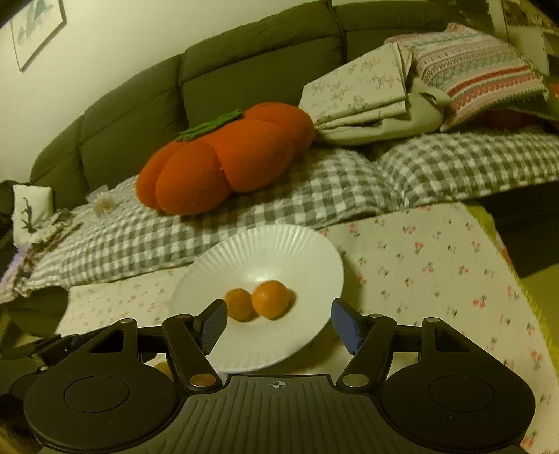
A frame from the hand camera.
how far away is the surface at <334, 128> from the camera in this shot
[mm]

About 497 mm from the camera.

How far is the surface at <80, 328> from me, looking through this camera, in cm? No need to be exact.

I'd say 37 cm.

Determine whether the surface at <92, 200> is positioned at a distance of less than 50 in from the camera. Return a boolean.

true

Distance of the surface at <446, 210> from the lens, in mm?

Around 306 mm.

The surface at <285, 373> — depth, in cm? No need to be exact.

23 cm from the camera.

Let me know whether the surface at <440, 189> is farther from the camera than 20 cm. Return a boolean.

true

